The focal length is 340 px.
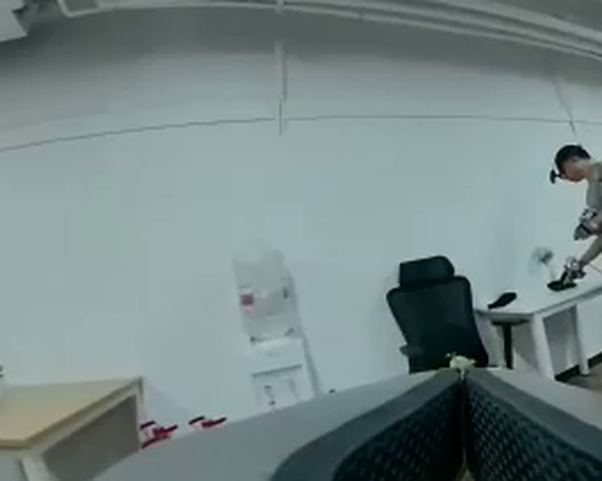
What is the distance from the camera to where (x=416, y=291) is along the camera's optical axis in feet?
6.19

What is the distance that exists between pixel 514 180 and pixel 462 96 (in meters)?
0.77

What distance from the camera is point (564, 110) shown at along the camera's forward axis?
225.6 cm

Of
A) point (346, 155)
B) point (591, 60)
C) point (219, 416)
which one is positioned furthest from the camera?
point (591, 60)

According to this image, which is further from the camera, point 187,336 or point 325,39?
point 325,39

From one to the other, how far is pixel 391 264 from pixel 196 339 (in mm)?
1145

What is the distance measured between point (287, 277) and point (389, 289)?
1.959 feet

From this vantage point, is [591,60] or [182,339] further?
[591,60]

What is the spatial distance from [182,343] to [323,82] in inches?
68.64

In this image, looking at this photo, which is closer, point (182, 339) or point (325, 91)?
point (182, 339)

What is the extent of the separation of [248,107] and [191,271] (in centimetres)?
99.7

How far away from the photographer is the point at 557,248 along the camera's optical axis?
205.0 centimetres

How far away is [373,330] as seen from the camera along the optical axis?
1954mm

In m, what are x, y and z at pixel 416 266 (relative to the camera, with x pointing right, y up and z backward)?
(0.657, -0.163, -1.948)

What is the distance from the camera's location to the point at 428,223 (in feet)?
6.74

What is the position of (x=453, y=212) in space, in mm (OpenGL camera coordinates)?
(962, 177, -2073)

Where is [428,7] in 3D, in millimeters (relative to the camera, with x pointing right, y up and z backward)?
(688, 1498, -1814)

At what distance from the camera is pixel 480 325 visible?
75.15 inches

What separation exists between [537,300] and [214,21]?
275.2 centimetres

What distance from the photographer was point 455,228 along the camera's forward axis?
2055 millimetres

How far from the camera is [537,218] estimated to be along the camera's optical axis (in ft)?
6.82

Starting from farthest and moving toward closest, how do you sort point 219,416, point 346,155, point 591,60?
point 591,60 → point 346,155 → point 219,416

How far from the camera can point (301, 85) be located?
7.168 ft
